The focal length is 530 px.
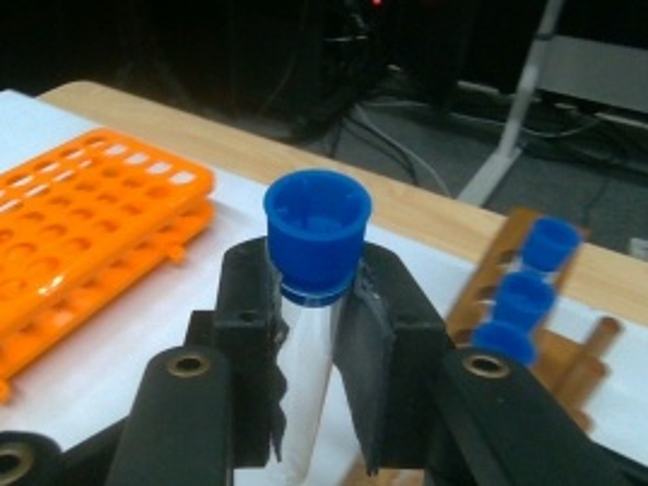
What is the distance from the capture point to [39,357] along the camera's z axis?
0.921ft

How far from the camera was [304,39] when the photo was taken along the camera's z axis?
4.943 ft

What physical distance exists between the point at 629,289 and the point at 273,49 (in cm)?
132.6

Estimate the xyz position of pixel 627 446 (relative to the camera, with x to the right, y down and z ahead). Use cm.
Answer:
(14.8, 10.1, 27.6)

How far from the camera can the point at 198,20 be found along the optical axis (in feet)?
4.898

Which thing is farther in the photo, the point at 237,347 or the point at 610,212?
the point at 610,212

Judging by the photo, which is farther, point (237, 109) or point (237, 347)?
point (237, 109)

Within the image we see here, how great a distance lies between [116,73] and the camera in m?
1.536

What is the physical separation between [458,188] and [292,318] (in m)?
1.614

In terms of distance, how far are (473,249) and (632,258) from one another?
0.116 meters

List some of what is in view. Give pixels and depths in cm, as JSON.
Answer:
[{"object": "blue cap", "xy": [316, 224], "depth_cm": 7.6}]

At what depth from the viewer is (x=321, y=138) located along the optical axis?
182.3cm

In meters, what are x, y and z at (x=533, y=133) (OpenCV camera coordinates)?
(0.693, -0.367, 1.873)

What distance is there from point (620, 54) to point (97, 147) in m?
1.487

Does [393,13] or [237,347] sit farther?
[393,13]

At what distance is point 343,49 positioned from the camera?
1.759m

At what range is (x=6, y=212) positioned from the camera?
1.022ft

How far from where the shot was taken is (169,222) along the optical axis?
349 millimetres
